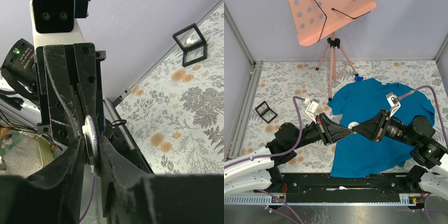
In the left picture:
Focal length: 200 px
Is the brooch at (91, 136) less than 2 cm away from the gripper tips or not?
Yes
